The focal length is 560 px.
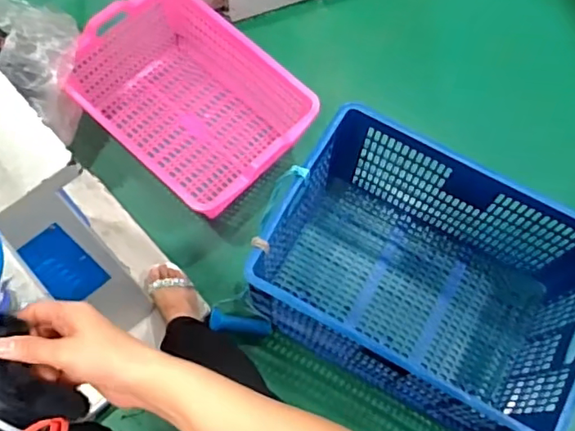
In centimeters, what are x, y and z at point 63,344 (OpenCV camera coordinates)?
(-16.5, 9.6, 40.7)

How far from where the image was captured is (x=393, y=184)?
1.23m

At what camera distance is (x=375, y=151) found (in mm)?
1200

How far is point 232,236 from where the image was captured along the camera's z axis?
49.03 inches

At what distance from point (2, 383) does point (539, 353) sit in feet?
3.19

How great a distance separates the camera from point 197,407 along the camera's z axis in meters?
0.40

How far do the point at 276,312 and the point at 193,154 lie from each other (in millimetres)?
422

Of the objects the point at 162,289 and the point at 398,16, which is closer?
the point at 162,289

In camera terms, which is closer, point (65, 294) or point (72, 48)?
point (65, 294)

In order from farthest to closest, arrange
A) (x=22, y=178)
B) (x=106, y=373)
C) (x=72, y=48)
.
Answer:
(x=72, y=48) > (x=22, y=178) > (x=106, y=373)

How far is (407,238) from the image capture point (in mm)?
1237

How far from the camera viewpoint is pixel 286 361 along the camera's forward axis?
117.1cm

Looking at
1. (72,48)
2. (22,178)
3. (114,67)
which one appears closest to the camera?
(22,178)

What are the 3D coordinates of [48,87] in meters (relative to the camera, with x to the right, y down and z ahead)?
(-0.480, -0.254, 1.158)

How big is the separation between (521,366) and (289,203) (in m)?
0.57

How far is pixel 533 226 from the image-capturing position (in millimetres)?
1093

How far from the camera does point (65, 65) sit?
1175 millimetres

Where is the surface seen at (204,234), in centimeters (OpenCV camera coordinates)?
(-18.0, 4.4, 122.6)

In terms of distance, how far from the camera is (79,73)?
4.115 feet

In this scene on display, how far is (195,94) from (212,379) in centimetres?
105.5

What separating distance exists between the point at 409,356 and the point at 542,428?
1.016 feet

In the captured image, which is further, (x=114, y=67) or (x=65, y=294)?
(x=114, y=67)

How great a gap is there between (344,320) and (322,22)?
79.6cm
